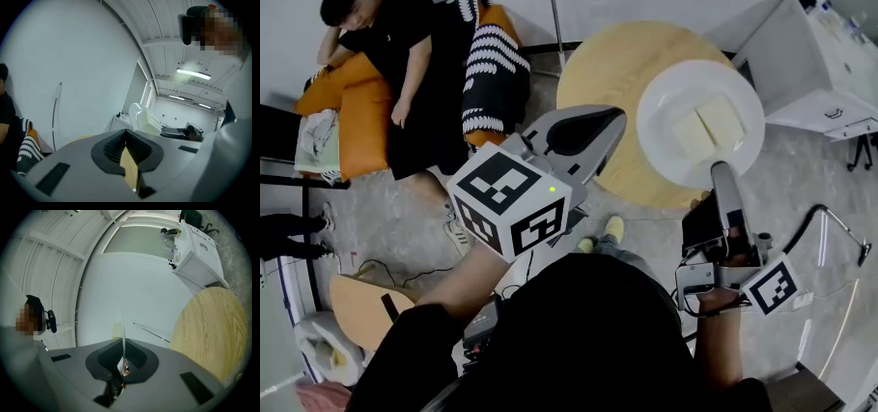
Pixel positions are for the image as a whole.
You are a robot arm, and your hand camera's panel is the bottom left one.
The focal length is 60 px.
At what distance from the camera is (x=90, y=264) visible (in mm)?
1142

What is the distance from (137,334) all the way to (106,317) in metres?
0.67

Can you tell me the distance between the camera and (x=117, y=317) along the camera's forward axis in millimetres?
1061

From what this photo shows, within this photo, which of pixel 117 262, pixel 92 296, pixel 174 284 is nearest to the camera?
pixel 174 284

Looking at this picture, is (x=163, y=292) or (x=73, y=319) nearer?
(x=163, y=292)

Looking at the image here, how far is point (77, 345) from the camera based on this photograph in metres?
1.79

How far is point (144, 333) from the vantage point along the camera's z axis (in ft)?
3.08

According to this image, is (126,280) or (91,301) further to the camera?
(91,301)

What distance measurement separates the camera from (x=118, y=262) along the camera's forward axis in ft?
3.06

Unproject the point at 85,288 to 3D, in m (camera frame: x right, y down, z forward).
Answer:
(-1.003, -0.553, 1.251)

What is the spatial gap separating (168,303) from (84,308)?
5.906 feet

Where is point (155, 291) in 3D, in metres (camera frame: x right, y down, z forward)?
(0.439, -0.289, 0.818)

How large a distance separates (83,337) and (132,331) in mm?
1563

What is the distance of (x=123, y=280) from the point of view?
3.122 ft

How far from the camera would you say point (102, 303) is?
112.9cm

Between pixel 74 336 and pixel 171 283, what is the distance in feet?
9.34

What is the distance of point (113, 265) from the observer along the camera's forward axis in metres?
0.97
